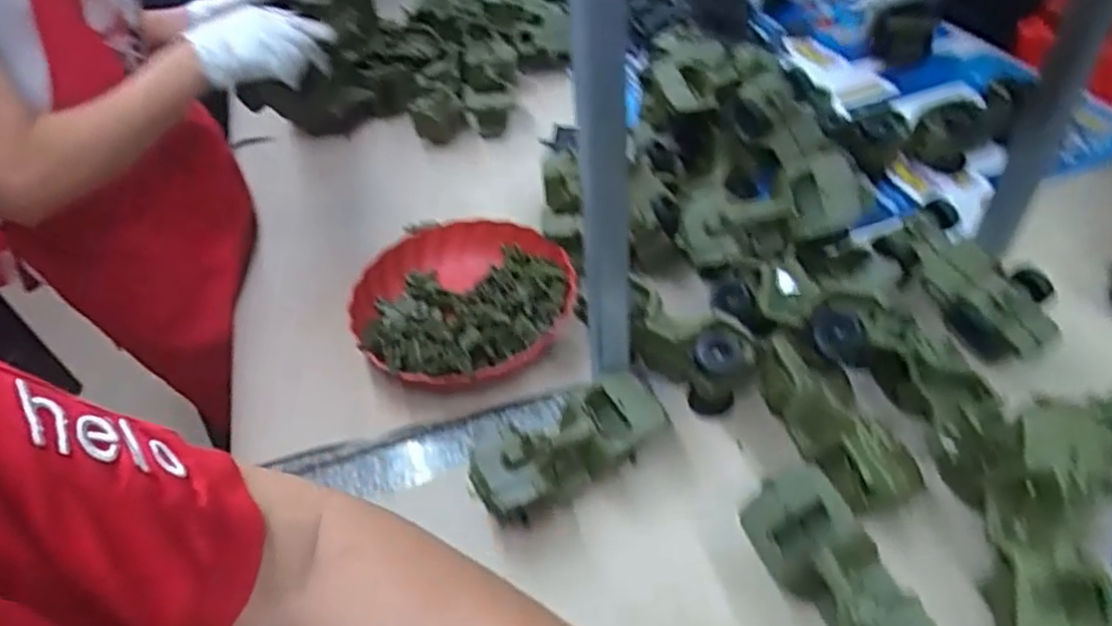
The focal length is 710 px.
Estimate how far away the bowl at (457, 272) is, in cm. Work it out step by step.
Edge pixels: (348, 305), (575, 305)
Actual size ≈ 25.1 cm
Size in pixels = 575 − 348 = 227 px
Distance from the camera = focal length × actual size / size in pixels = 710 × 25.1 / 227 = 78.5 cm
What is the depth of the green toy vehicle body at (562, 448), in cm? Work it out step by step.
Edge pixels: (474, 492), (651, 390)
Actual size ≈ 18.0 cm
Size in pixels = √((651 − 474)² + (492 − 390)²) = 204 px
Distance from the camera = focal length × actual size / size in pixels = 710 × 18.0 / 204 = 62.6 cm
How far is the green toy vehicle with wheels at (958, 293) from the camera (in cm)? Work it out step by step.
Edge pixels: (910, 216), (1044, 349)
Actual size ≈ 19.1 cm
Size in pixels = √((1044 − 910)² + (349 − 216)²) = 189 px
Distance from the camera = focal length × actual size / size in pixels = 710 × 19.1 / 189 = 71.8 cm
